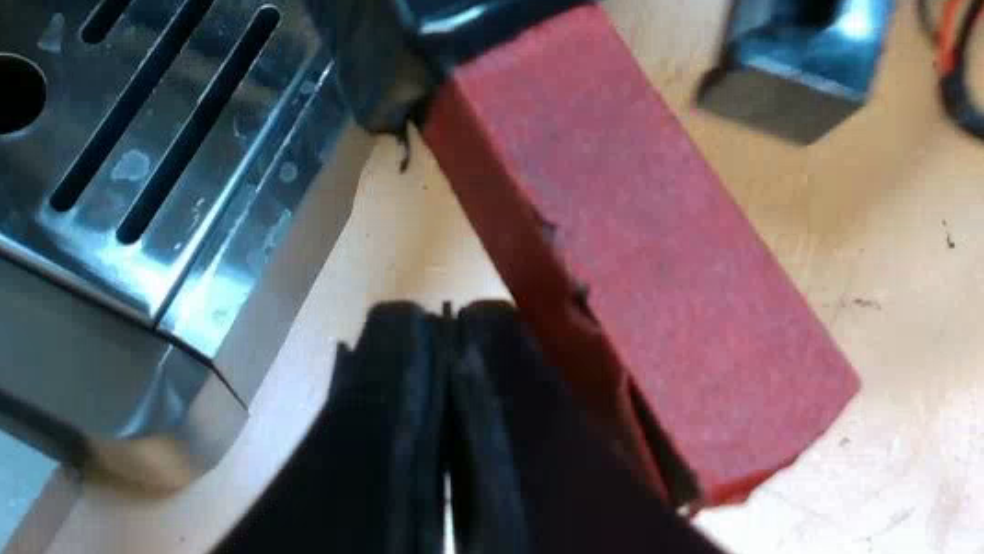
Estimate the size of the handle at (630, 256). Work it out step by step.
Real span: about 4.5 cm
Endpoints: (488, 54), (780, 468)
Span in the image = sqrt((780 - 488)^2 + (468 - 54)^2) = 507 px
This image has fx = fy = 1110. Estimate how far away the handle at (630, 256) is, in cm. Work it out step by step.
Depth = focal length * real span / span in the image = 1110 * 4.5 / 507 = 9.9 cm
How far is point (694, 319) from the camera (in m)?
0.10
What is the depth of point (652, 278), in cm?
10.2
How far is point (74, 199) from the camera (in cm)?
23.5
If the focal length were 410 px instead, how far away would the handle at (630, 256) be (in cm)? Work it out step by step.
Depth = focal length * real span / span in the image = 410 * 4.5 / 507 = 3.6 cm
